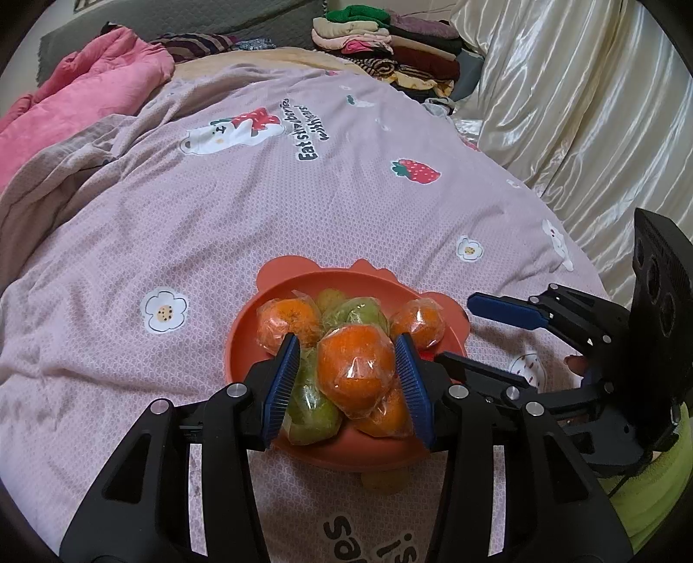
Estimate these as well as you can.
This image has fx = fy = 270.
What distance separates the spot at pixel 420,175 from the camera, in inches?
Approx. 12.7 in
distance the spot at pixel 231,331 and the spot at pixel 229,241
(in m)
Approx. 0.077 m
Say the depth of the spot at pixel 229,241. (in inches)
Approx. 7.5 in
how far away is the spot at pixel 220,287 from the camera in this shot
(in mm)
Approx. 172 mm
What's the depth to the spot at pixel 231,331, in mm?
Approx. 148 mm
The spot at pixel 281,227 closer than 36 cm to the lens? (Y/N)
Y
